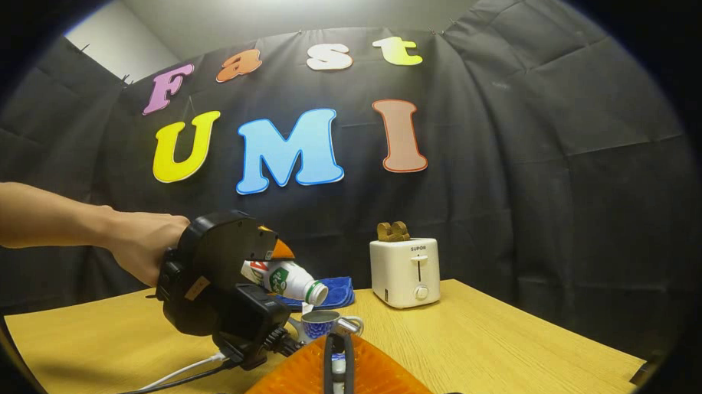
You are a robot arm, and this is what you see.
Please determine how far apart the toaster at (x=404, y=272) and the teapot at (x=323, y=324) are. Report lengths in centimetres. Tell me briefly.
I get 23.9 cm.
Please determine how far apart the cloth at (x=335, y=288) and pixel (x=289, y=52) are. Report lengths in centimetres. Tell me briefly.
I get 114.6 cm.
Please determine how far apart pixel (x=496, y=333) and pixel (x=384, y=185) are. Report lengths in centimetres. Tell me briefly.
I get 57.6 cm.
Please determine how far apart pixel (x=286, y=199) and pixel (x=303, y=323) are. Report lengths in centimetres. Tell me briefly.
I get 50.7 cm.
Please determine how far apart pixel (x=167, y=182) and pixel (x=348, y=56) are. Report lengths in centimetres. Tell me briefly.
I get 94.5 cm.
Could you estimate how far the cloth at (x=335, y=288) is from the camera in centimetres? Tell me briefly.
I'd estimate 56.3 cm.
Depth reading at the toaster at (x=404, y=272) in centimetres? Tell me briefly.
I'd estimate 46.6 cm.
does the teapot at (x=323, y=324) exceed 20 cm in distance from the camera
Yes
